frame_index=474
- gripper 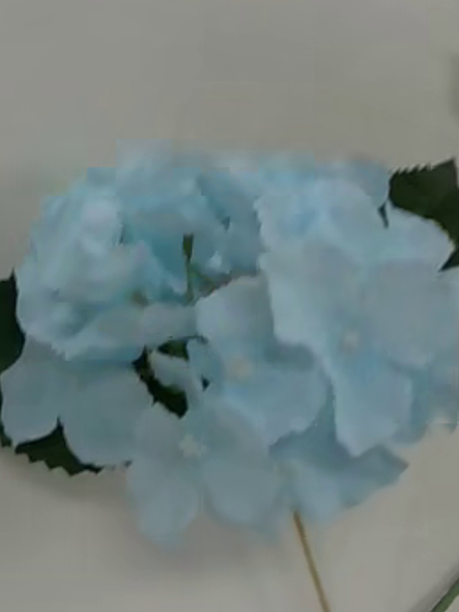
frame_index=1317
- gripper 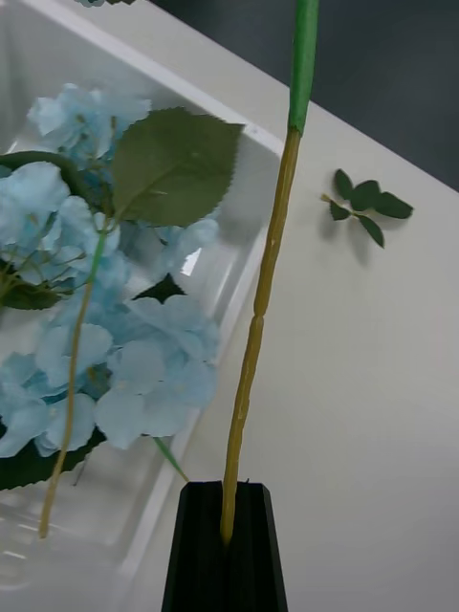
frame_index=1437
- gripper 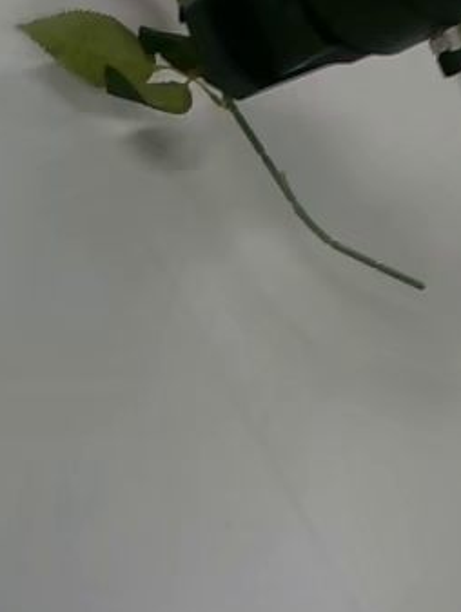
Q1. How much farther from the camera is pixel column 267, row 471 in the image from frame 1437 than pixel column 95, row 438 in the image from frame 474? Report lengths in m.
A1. 0.176

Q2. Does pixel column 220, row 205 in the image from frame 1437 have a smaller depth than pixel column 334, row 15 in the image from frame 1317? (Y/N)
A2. Y

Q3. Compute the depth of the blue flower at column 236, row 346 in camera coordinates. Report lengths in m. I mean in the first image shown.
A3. 0.199

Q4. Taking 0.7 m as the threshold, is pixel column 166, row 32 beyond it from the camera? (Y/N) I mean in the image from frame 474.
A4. N

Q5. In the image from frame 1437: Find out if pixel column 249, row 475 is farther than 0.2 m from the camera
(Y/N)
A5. Y

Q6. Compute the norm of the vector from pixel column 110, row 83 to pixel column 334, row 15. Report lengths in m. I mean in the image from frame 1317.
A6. 1.683

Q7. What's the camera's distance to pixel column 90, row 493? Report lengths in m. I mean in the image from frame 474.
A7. 0.284

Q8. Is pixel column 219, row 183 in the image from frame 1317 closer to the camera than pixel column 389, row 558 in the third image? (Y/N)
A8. Y

